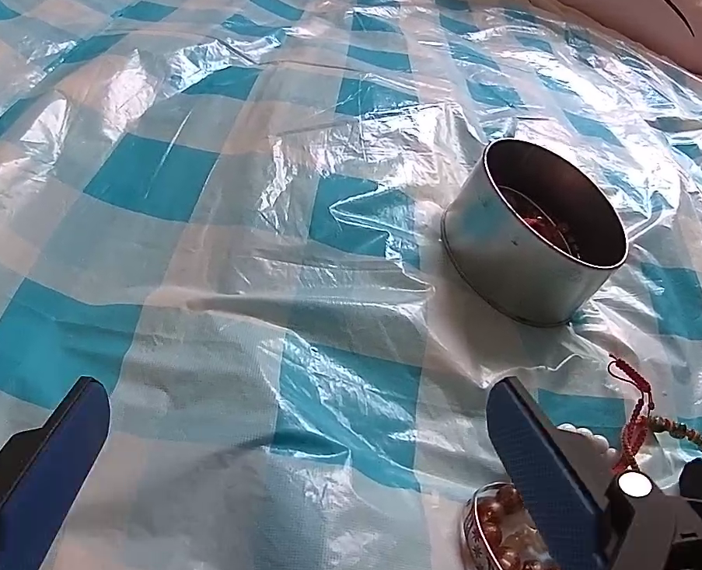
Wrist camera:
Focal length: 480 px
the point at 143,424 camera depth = 13.9 cm
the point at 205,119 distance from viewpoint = 26.0 cm
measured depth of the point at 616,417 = 20.1 cm
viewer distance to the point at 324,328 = 18.8 cm
